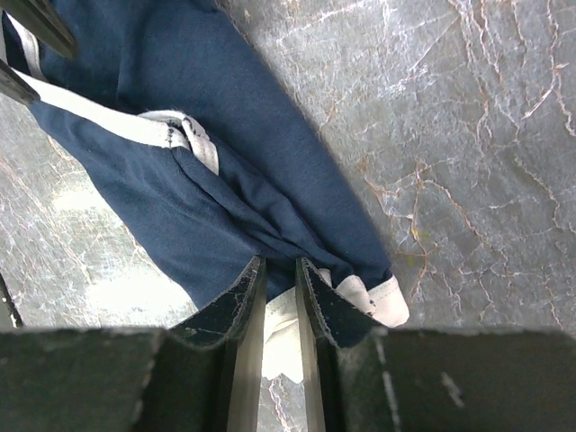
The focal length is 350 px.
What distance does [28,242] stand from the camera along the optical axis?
20.5 cm

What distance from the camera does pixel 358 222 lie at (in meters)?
0.135

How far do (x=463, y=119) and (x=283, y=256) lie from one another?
0.081 metres

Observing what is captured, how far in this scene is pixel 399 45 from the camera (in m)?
0.115

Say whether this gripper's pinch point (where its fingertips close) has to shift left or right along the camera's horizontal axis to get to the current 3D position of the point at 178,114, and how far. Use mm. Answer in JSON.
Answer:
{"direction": "left", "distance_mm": 35}

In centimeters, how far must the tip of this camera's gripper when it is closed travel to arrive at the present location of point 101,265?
11.0

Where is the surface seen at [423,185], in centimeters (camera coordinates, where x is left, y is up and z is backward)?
(-5.0, 1.1, -12.8)

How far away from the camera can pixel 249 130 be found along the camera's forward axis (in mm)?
132

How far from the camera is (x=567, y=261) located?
122 millimetres

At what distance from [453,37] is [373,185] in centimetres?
5.4

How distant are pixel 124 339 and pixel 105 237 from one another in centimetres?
17.0

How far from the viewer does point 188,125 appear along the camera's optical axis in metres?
0.121

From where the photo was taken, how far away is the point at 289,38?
124mm

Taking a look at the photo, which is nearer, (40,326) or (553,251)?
(553,251)

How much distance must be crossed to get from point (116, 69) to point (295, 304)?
118 mm

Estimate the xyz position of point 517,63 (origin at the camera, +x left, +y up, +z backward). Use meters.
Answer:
(-0.071, 0.047, -0.107)

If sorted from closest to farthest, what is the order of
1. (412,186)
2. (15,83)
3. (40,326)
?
(15,83), (412,186), (40,326)

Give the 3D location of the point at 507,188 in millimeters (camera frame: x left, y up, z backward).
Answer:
(-76, 10, -120)

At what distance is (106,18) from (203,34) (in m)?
0.041

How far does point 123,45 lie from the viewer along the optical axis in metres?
0.132

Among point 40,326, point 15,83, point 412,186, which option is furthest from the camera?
point 40,326

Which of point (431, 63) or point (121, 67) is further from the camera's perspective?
point (121, 67)

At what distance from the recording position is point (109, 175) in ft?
0.484

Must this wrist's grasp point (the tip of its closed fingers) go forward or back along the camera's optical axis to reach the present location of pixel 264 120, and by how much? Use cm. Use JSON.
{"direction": "back", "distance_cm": 1.9}

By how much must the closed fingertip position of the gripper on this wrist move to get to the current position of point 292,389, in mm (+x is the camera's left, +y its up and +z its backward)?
(-5, -69, -33)

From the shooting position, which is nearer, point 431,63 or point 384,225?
point 431,63

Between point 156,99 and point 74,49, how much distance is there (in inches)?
1.21
